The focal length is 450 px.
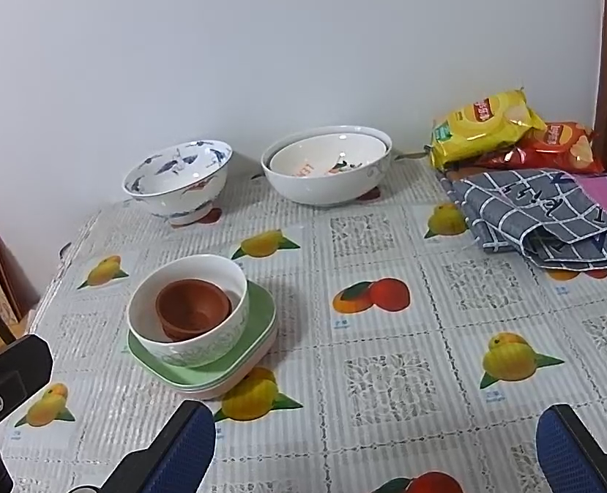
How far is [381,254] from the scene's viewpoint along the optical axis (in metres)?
0.542

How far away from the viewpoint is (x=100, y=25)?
0.640 m

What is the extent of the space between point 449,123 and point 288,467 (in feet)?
1.822

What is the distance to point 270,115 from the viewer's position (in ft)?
2.440

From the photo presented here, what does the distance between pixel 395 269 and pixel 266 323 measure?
17.5 centimetres

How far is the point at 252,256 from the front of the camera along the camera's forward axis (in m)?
0.579

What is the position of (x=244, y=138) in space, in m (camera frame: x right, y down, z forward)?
(-0.104, -0.187, 0.765)

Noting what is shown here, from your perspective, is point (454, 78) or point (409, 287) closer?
point (409, 287)

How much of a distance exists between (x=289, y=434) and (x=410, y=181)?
0.450m

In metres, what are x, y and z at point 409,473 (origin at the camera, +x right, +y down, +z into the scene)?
(0.078, 0.175, 0.310)

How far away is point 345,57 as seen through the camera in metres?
0.689

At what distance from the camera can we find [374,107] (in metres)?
0.737

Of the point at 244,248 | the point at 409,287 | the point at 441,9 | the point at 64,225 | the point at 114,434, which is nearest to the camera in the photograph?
the point at 114,434

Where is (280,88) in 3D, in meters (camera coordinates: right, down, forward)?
(-0.044, -0.262, 0.718)

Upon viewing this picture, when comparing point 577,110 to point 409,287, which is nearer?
point 409,287

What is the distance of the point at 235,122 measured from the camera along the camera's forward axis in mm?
749

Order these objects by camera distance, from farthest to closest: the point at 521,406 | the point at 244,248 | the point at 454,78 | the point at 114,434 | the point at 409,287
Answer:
the point at 454,78
the point at 244,248
the point at 409,287
the point at 114,434
the point at 521,406

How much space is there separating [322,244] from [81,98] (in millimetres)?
518

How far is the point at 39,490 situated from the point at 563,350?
53.4 cm

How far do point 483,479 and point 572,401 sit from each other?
0.113m

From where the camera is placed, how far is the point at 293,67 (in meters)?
0.700

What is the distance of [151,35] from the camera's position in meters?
0.658

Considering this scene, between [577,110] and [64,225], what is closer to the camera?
[577,110]
